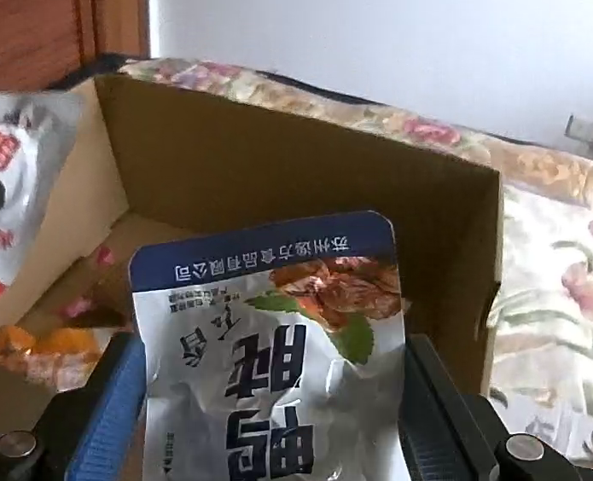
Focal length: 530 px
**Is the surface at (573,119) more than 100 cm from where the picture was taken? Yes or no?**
Yes.

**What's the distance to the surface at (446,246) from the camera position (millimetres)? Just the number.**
348

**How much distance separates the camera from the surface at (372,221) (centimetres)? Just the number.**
13.1

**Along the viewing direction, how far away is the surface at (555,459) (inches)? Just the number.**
2.9

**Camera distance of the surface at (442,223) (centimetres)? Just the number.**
34.0

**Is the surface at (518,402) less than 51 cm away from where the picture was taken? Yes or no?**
Yes.

